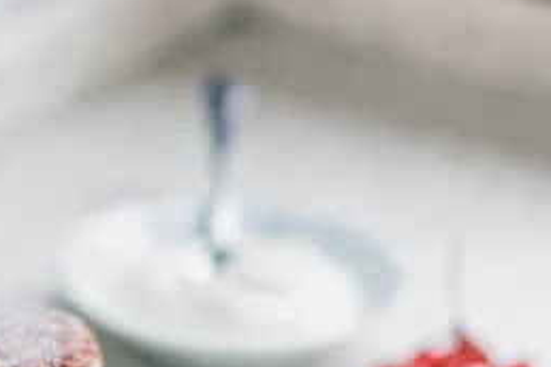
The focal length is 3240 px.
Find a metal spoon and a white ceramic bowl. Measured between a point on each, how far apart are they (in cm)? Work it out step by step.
Metal spoon: pixel (221, 169), depth ≈ 116.5 cm
White ceramic bowl: pixel (178, 225), depth ≈ 119.2 cm
Gap across the image ≈ 2.3 cm
Depth gap = 119.2 − 116.5 = 2.7 cm
Distance = √(gap across the image² + depth gap²) = √(2.3² + 2.7²) = 3.5 cm
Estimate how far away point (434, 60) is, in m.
1.421
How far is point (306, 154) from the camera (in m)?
1.334
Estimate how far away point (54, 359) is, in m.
0.925
